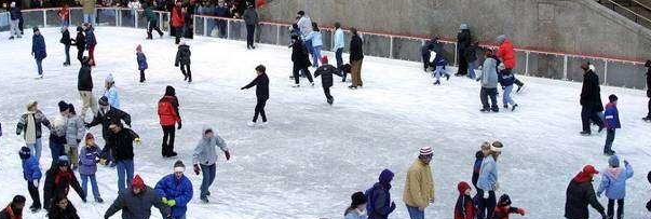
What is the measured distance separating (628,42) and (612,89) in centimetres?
168

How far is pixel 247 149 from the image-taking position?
1682 cm

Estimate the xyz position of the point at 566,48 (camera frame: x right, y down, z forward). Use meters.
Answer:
(5.48, -1.40, 23.66)

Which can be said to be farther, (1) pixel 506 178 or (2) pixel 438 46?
(2) pixel 438 46

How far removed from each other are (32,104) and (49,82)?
8250 millimetres

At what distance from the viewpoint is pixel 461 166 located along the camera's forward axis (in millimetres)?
15839

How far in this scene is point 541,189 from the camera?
1455cm

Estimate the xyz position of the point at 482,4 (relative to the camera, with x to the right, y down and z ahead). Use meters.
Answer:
(3.76, -2.51, 24.90)

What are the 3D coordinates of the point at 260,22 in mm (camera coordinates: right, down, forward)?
(-1808, -2441, 28898)

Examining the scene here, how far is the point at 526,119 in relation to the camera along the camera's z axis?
62.5ft

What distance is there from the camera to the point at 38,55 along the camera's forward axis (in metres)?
22.8

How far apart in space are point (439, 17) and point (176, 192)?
15.5 metres

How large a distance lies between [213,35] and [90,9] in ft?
14.6

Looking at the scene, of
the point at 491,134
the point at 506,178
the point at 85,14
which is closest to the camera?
the point at 506,178

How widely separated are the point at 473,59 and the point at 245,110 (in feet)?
18.9

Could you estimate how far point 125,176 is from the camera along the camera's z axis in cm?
1414

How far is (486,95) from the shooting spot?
19.4m

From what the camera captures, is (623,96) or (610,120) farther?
(623,96)

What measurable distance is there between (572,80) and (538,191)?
333 inches

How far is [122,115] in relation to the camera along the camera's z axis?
50.9 ft

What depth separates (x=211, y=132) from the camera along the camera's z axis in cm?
1309

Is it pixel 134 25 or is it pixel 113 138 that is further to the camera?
pixel 134 25

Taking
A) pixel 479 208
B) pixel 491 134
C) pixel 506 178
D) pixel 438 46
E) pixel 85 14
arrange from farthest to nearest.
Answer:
pixel 85 14
pixel 438 46
pixel 491 134
pixel 506 178
pixel 479 208
